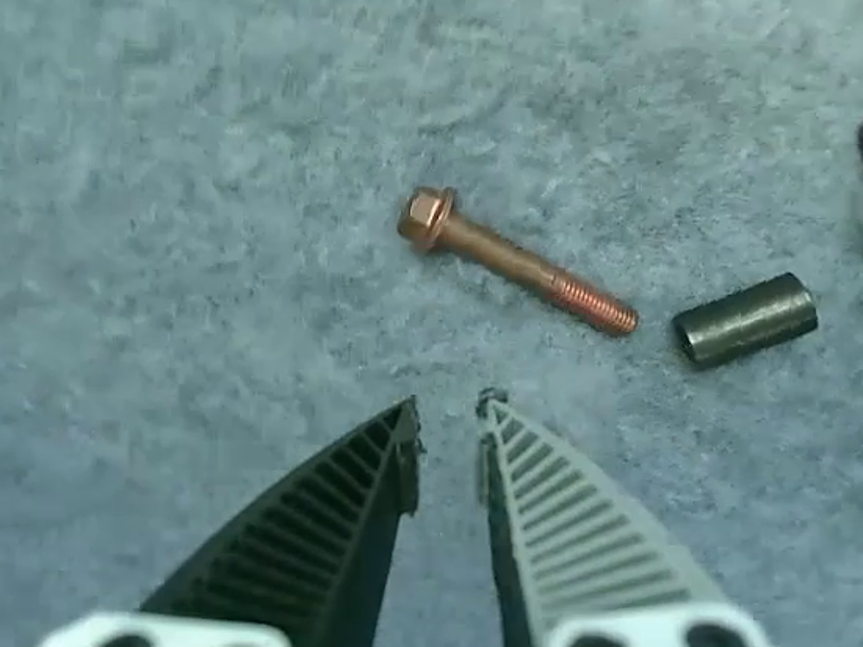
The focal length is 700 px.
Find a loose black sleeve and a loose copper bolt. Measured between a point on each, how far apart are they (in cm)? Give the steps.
Loose black sleeve: at (746, 320), depth ≈ 19.9 cm
Loose copper bolt: at (511, 262), depth ≈ 20.1 cm
Offset in the image plane ≈ 6.8 cm
Depth offset = 20.1 − 19.9 = 0.2 cm
Straight-line distance = √(offset in the image plane² + depth offset²) = √(6.8² + 0.2²) = 6.8 cm
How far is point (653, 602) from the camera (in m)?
0.079
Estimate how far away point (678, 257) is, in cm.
20.4
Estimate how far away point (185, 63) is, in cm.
18.6
